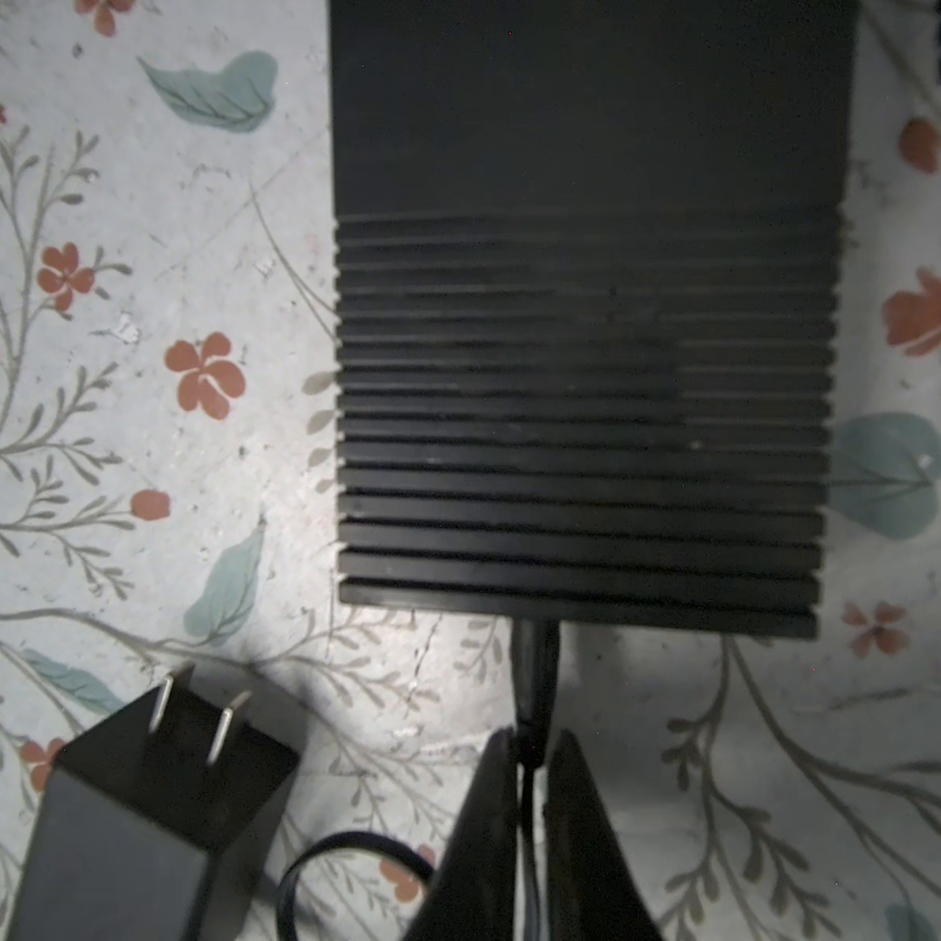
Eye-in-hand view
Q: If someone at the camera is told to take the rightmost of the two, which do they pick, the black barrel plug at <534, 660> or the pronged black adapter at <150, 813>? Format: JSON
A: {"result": "the black barrel plug"}
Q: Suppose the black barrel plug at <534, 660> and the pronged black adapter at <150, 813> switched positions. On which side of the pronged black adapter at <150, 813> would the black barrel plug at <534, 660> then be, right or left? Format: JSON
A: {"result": "left"}
